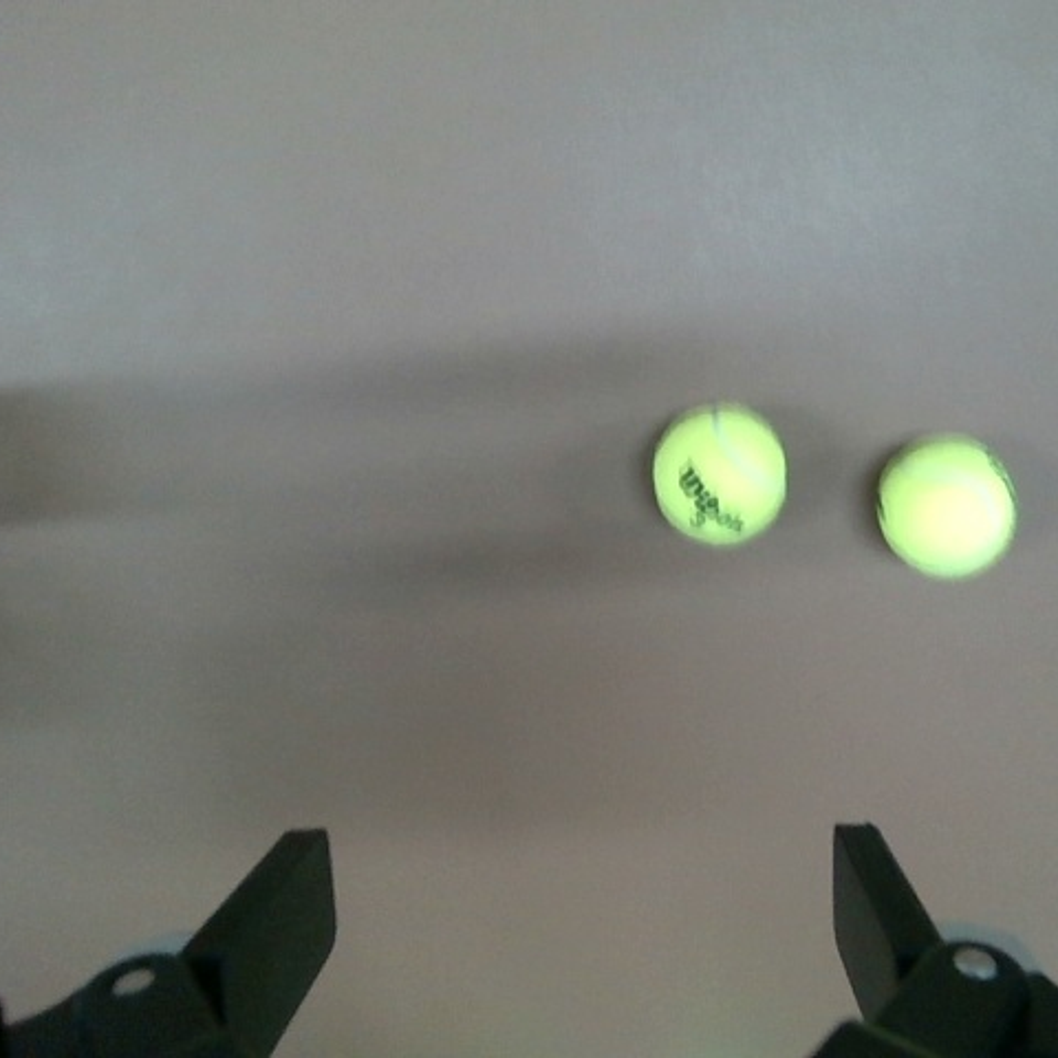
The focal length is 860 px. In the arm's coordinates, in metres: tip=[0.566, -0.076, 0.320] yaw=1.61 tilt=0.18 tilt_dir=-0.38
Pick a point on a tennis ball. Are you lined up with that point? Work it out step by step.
Tennis ball: at (719, 461)
Spot straight below the gripper: (653, 495)
Gap right in the picture: about 0.032 m
Gap up in the picture: about 0.021 m
Picture right, in the arm's axes = (cos(yaw), sin(yaw)) = (cos(1.61), sin(1.61)) = (-0.039, 0.999)
Picture up, in the arm's axes = (-sin(yaw), cos(yaw)) = (-0.999, -0.039)
Move = gap right * picture right + gap up * picture up = 0.032 * (-0.039, 0.999) + 0.021 * (-0.999, -0.039) = (-0.022, 0.031) m
Goal = tip + move = (0.566, -0.076) + (-0.022, 0.031) = (0.544, -0.045) m
Distance to move = sqrt((-0.022)^2 + 0.031^2) = 0.038 m
Lined up (within 0.02 m)? 0.038 >= 0.02, so no
